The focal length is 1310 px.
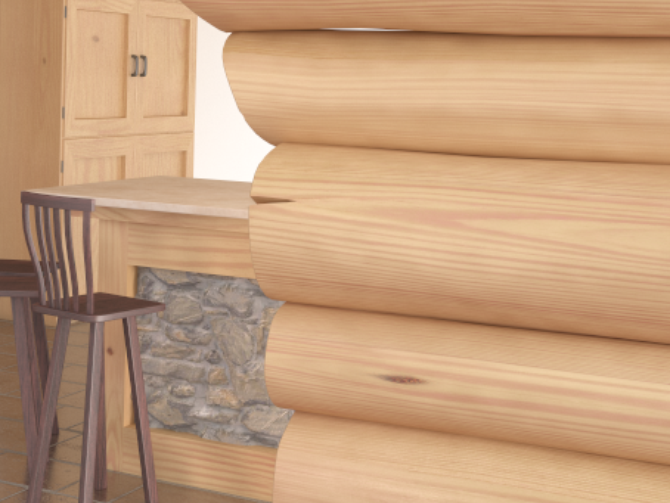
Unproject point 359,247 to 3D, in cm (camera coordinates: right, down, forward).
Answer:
(6, -1, 351)

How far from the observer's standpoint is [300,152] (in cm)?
370

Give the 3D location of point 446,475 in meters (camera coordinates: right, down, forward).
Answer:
(0.29, 0.58, 3.52)

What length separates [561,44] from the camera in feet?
11.2

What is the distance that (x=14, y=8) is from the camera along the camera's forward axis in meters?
9.06

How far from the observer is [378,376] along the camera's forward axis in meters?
3.56

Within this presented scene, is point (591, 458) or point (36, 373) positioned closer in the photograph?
point (591, 458)

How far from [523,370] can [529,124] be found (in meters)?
0.63

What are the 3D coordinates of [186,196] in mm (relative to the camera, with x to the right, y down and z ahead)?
(-669, -246, 5883)

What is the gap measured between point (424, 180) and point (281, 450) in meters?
0.87

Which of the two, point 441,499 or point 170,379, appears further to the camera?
point 170,379

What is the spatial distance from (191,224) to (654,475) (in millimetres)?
2792

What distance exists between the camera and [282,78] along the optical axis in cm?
368

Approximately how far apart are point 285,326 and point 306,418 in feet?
0.89

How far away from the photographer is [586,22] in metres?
3.31

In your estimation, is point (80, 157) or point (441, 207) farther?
point (80, 157)

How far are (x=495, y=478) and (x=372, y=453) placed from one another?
1.13 ft

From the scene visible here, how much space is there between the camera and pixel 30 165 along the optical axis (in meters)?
9.14

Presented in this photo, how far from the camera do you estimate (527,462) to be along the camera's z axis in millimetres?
3463

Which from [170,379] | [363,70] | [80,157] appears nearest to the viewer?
[363,70]

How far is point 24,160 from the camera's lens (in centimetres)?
916

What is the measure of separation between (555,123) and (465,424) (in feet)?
2.69

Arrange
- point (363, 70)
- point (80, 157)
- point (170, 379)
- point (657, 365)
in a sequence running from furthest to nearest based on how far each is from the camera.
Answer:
point (80, 157) → point (170, 379) → point (363, 70) → point (657, 365)
